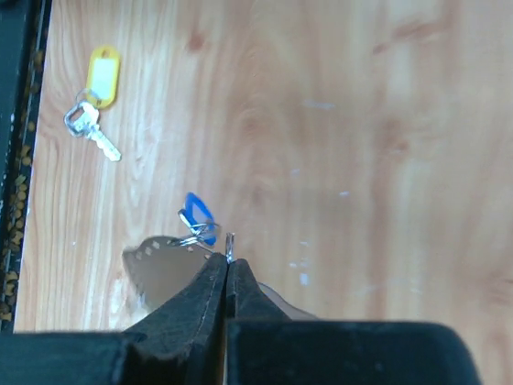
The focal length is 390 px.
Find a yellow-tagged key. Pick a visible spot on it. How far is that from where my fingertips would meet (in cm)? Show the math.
Where the fingertips would meet: at (228, 265), depth ~ 14.9 cm
Yellow-tagged key: at (106, 60), depth ~ 29.9 cm
Forward = object depth - fingertip depth = 29.9 - 14.9 = 15.0 cm
Right of the fingertips ~ -9.9 cm
Down from the fingertips ~ -13.9 cm
Distance = sqrt(forward**2 + right**2 + down**2) = sqrt(15.0**2 + (-9.9)**2 + (-13.9)**2) = 22.7 cm
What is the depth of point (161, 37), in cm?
30.2
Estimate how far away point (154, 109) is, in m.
0.299
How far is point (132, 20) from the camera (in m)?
0.303
